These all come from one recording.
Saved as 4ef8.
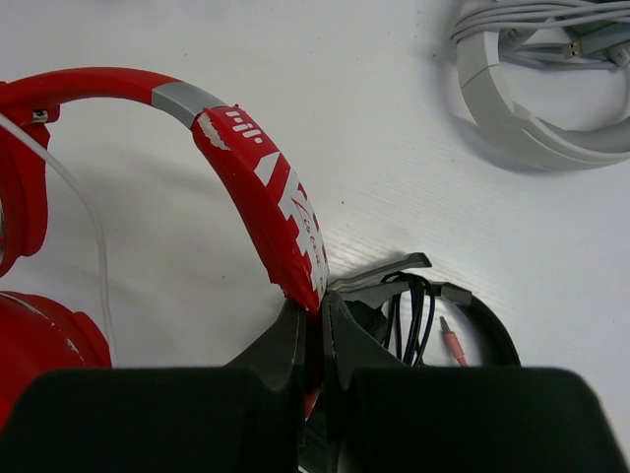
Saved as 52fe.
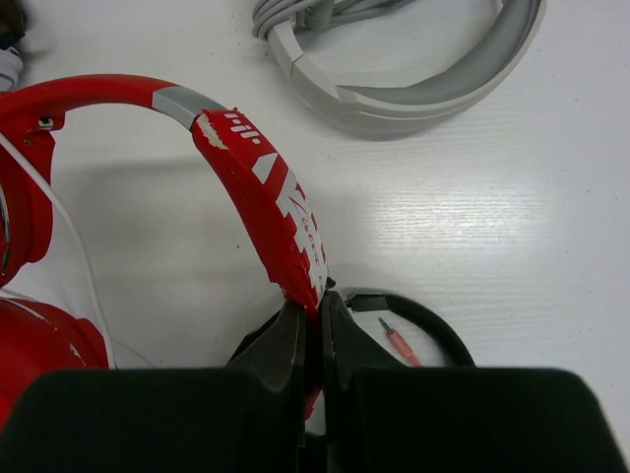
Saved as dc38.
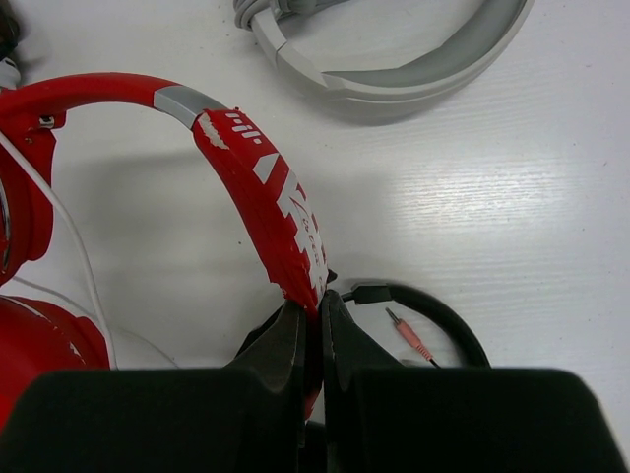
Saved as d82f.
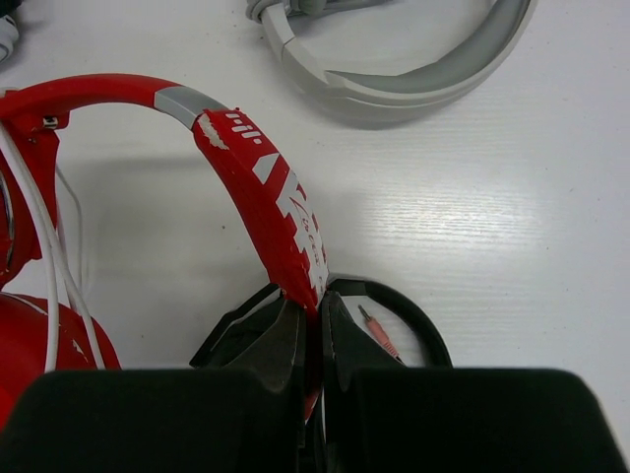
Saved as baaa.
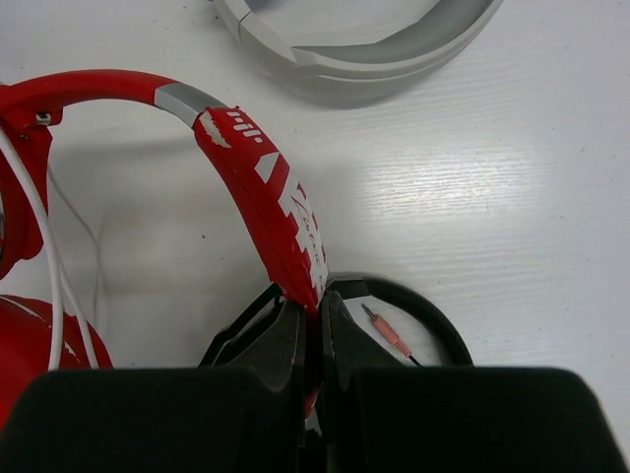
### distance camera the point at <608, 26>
approximately 25.0 cm

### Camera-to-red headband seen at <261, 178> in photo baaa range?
approximately 11.1 cm

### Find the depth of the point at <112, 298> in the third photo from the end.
approximately 32.6 cm

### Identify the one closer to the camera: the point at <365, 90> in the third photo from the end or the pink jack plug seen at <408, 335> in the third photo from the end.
the point at <365, 90> in the third photo from the end

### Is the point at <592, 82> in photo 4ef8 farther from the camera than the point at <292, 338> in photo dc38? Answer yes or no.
yes

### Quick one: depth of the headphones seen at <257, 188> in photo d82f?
approximately 11.1 cm

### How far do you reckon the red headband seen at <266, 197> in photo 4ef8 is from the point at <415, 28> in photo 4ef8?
approximately 29.9 cm

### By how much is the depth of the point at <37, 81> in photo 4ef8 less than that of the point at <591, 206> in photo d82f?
16.9 cm

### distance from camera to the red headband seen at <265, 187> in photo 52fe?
approximately 11.1 cm

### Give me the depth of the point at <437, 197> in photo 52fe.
approximately 29.5 cm

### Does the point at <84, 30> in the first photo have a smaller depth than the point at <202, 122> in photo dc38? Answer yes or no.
no

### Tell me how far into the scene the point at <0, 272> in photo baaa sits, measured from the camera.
approximately 14.3 cm

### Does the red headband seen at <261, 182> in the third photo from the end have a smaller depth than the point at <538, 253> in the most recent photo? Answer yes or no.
yes

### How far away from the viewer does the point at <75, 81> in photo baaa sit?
approximately 11.6 cm

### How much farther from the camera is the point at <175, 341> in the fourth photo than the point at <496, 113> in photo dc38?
4.7 cm

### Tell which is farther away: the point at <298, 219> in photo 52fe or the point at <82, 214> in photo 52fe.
the point at <82, 214> in photo 52fe

